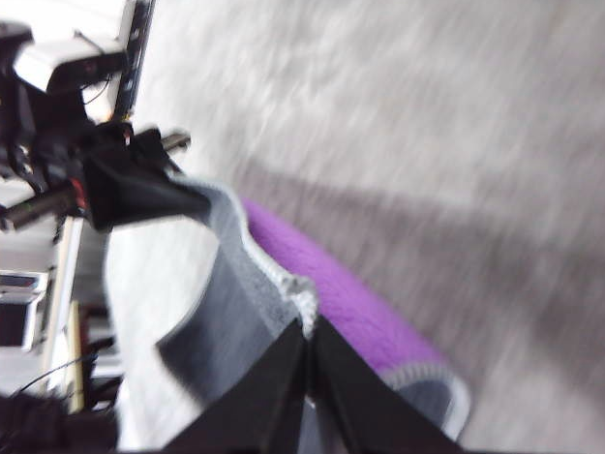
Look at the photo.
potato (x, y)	not in view
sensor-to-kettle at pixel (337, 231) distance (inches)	not found
